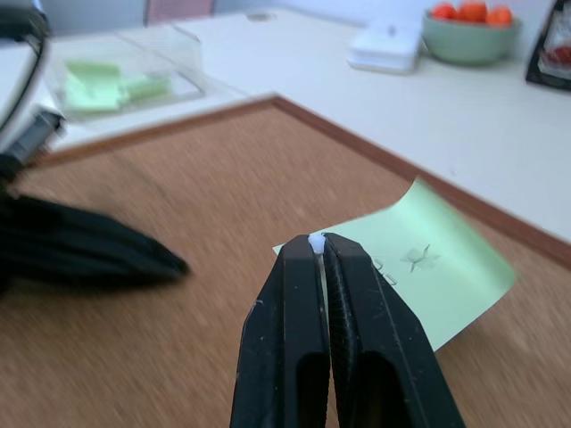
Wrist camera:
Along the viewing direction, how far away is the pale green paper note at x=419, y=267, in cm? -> about 13.8 centimeters
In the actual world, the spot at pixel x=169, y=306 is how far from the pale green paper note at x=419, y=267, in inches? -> about 4.1 inches
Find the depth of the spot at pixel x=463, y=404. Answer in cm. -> about 11.7 centimeters
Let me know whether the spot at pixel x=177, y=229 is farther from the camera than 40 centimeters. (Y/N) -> N
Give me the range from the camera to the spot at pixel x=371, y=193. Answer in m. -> about 0.215 meters
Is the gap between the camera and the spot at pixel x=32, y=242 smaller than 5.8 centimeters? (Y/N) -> N
